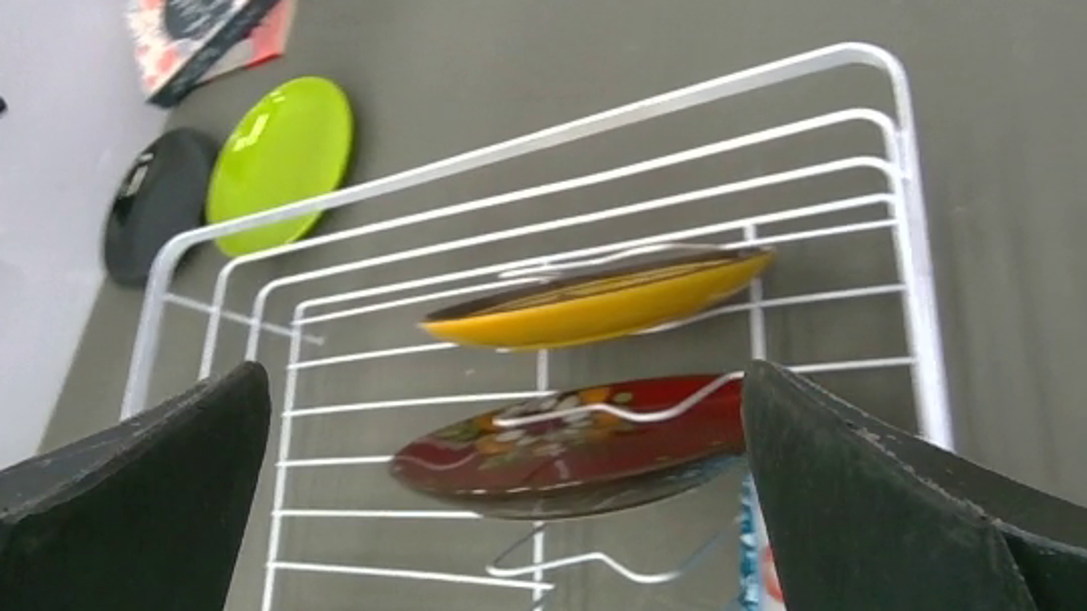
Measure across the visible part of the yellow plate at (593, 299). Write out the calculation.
Real size: about 12.8 cm
Edges: (437, 336), (764, 267)
Apparent size = sqrt((764 - 437)^2 + (336 - 267)^2) = 334 px
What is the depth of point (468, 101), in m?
0.530
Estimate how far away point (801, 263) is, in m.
0.369
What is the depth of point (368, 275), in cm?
52.6
